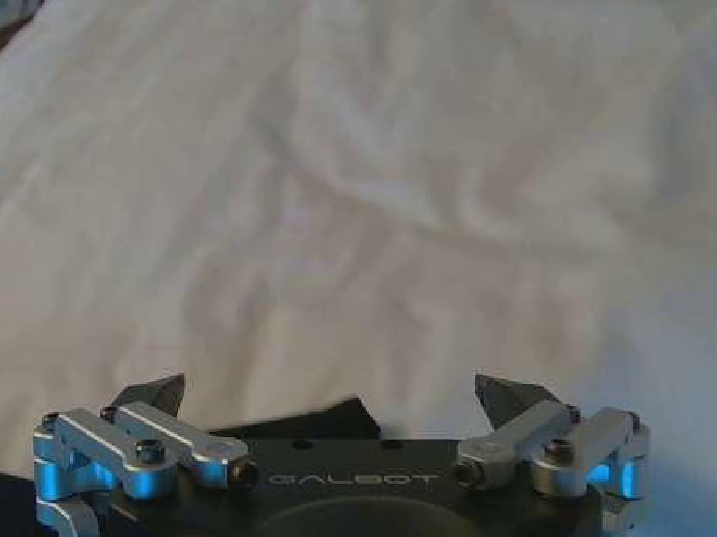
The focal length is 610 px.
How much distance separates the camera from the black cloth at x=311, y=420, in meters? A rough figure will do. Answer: Somewhere near 0.24 m.
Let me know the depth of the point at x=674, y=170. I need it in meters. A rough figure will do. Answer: Estimated at 0.29 m.
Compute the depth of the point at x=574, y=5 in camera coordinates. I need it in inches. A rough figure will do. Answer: Estimated at 17 in.
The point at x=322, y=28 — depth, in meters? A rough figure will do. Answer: Estimated at 0.54 m.
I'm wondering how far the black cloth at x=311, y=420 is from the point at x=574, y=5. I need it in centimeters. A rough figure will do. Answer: Estimated: 35 cm.
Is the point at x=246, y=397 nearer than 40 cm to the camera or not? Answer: yes
